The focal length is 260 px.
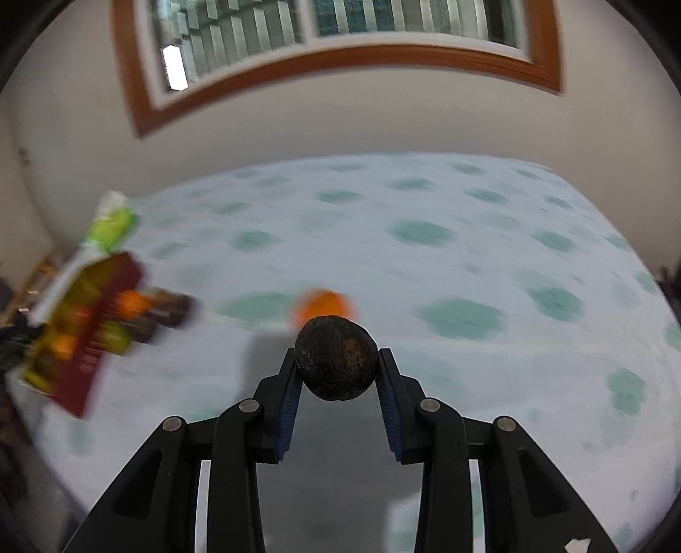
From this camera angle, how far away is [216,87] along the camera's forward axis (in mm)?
579

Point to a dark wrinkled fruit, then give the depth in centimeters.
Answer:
[336,358], 10.2 centimeters

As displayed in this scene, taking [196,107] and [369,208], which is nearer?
[369,208]

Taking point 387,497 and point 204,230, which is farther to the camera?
point 204,230

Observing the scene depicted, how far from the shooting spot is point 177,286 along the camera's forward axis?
27.4 cm

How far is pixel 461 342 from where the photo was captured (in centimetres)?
17.7

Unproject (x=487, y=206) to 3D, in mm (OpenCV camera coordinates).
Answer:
(206, -114, 311)

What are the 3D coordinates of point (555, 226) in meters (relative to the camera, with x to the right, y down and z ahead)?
(0.301, -0.087, 0.265)

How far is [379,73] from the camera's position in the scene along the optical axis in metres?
0.52

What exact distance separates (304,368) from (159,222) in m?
0.52

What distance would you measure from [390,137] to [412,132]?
6.4cm

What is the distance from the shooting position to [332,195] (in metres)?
0.38

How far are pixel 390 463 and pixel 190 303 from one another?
0.23 metres

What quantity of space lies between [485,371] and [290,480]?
14.7cm

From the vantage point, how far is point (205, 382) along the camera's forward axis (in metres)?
0.18

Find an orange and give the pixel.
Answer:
(323, 308)

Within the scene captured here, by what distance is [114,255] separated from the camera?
279mm

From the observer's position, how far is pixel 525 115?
0.49 m

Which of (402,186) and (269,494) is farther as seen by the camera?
(402,186)

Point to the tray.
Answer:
(81,340)
